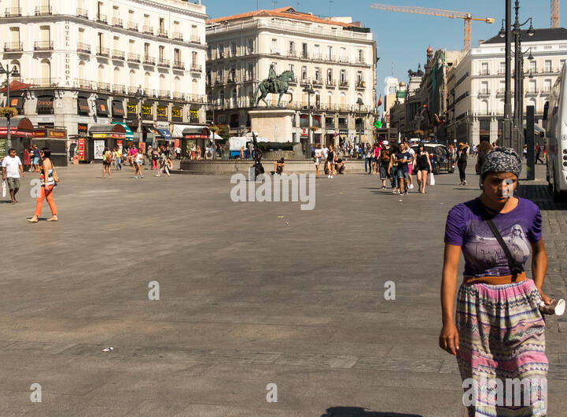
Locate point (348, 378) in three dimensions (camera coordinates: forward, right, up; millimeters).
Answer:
(5870, 450, -1168)

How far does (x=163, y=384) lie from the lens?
5752 millimetres

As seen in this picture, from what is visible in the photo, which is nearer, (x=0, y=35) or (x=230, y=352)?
(x=230, y=352)

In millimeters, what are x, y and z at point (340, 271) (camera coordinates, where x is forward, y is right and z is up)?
(10816, 726, -803)

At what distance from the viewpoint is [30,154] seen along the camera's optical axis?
165 ft

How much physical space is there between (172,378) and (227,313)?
2.43 metres

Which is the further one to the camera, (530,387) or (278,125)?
(278,125)

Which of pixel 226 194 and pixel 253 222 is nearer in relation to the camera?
pixel 253 222

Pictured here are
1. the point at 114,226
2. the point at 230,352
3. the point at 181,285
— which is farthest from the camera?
the point at 114,226

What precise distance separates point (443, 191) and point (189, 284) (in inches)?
776

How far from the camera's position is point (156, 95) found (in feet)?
260

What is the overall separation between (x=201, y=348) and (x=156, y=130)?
7337cm

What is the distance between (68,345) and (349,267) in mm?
4960

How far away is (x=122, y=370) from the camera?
6.16 meters

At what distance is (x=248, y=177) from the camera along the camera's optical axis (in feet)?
129

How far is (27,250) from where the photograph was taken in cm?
1342

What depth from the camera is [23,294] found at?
9525mm

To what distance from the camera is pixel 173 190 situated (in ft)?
99.1

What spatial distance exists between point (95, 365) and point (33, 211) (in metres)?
15.7

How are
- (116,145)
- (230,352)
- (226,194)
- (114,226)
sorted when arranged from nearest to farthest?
(230,352)
(114,226)
(226,194)
(116,145)

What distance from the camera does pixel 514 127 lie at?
30.6 m

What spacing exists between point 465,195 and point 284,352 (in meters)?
20.2

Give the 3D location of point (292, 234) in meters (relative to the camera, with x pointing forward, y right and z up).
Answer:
(15.30, 0.17, -0.46)
